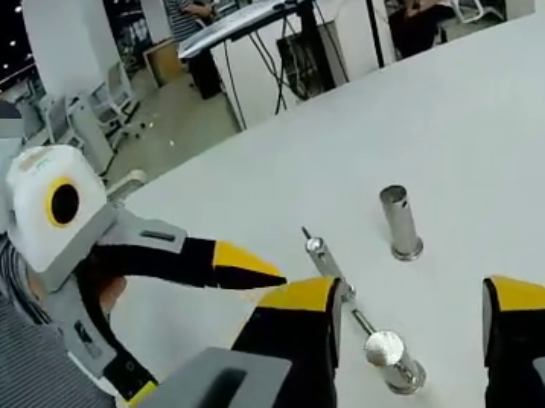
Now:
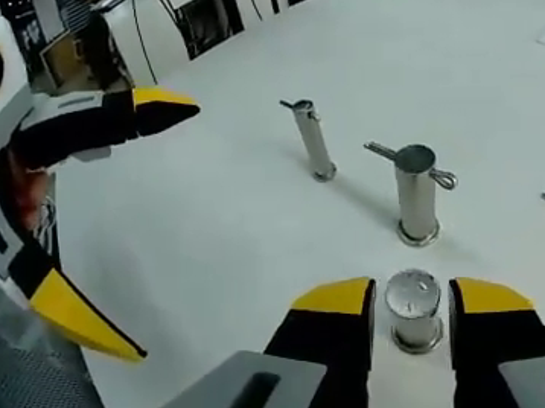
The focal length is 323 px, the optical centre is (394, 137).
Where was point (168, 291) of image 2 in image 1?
[189, 350]
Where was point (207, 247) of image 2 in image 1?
[228, 328]
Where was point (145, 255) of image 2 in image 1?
[179, 313]
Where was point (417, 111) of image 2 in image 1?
[453, 241]
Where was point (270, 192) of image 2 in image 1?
hidden
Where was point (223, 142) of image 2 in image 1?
[267, 228]
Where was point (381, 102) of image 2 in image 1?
[421, 222]
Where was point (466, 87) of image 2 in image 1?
[515, 215]
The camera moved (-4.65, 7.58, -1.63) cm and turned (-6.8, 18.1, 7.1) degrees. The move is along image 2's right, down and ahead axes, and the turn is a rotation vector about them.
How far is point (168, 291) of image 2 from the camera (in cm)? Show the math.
Match in image 1: (189, 350)
Lens distortion: too large to triangulate
Depth ≈ 16.0 cm
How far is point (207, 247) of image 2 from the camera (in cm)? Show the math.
Match in image 1: (228, 328)
Lens distortion: too large to triangulate
Depth ≈ 18.9 cm
